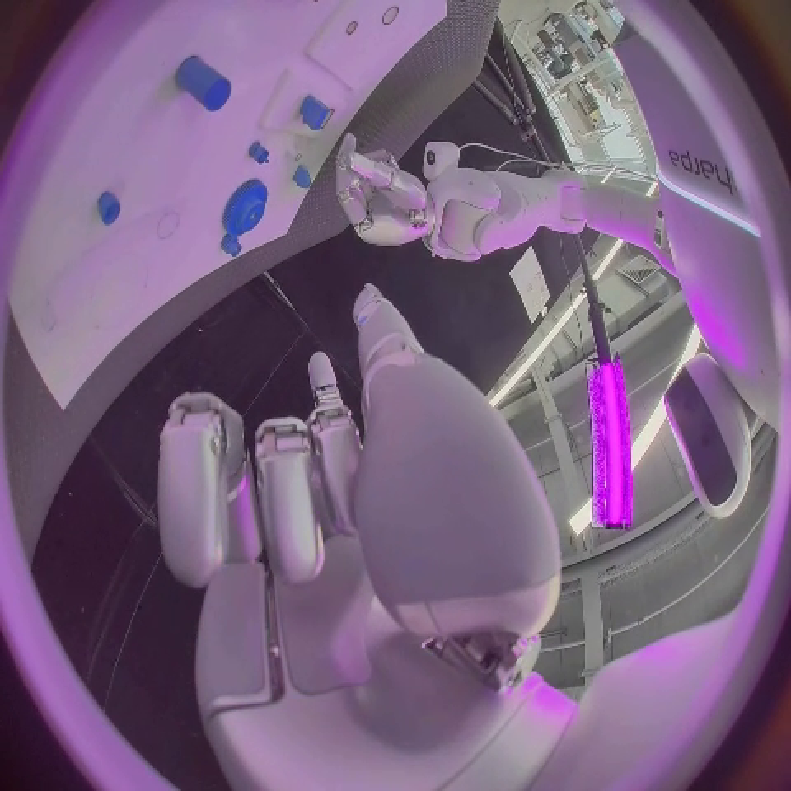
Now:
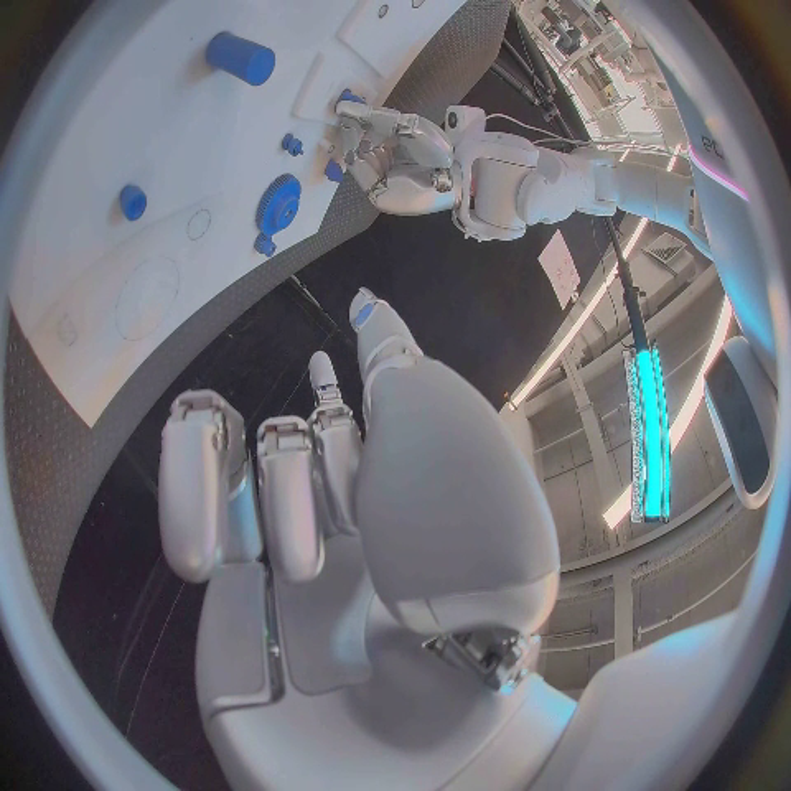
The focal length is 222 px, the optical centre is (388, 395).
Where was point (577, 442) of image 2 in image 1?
[545, 451]
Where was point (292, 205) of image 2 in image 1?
[258, 208]
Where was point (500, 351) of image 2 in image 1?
[467, 360]
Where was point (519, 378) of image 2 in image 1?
[489, 386]
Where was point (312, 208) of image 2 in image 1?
[280, 211]
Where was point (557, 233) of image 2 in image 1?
[530, 249]
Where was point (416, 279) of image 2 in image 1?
[387, 284]
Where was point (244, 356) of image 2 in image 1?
[213, 350]
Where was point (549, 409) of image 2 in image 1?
[518, 418]
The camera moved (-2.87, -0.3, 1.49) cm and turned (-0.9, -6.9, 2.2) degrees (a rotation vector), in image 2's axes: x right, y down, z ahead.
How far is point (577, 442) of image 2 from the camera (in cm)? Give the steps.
In image 1: (545, 451)
Lens distortion: too large to triangulate
Depth by eye ≈ 210.9 cm
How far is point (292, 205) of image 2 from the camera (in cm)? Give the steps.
In image 1: (258, 208)
Lens distortion: too large to triangulate
Depth by eye ≈ 19.7 cm
